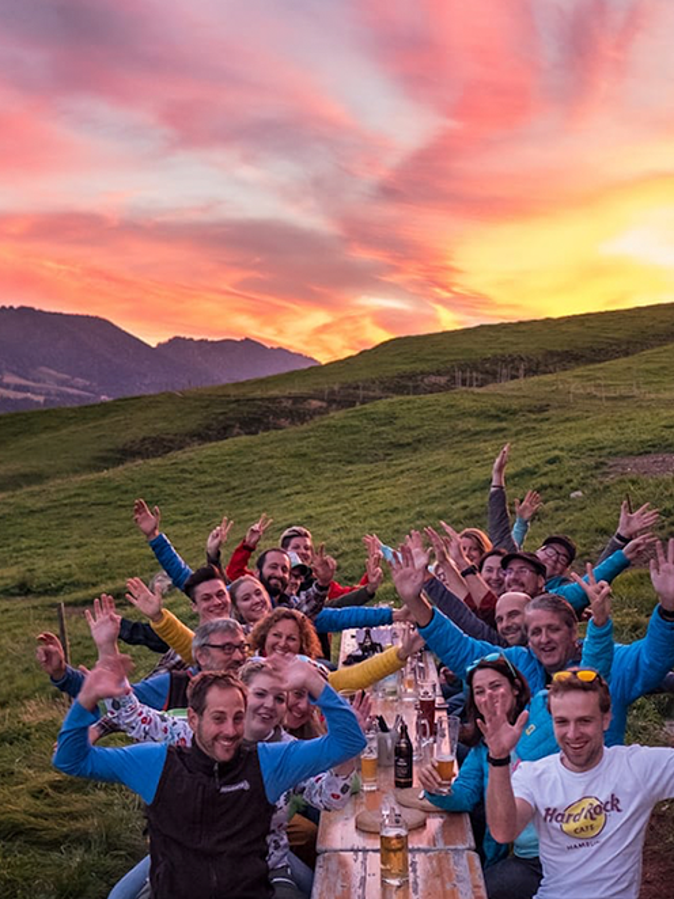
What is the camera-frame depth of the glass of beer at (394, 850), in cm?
504.3
